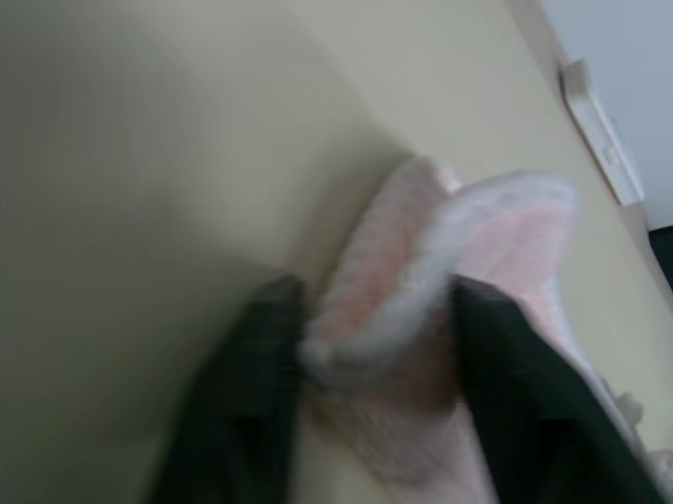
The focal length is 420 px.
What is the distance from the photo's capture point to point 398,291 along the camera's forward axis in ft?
0.282

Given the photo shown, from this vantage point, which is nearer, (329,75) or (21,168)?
(21,168)

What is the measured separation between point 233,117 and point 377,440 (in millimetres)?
79

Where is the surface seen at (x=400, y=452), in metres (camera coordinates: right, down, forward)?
(0.014, 0.044, 0.090)

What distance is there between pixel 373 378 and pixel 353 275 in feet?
0.087

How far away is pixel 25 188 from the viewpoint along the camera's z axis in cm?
6.5

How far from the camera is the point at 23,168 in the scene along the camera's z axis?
6.5cm

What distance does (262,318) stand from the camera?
3.09 inches

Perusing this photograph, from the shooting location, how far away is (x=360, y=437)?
0.088 meters

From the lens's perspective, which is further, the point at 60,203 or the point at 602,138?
the point at 602,138

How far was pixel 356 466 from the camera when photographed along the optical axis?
0.296 ft

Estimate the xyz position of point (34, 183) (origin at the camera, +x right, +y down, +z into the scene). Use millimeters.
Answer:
(-49, -11, 66)

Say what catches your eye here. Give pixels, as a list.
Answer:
- towel (422, 273)

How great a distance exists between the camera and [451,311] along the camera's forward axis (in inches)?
3.34

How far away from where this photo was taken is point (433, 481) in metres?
0.093

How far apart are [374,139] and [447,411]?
0.266 ft
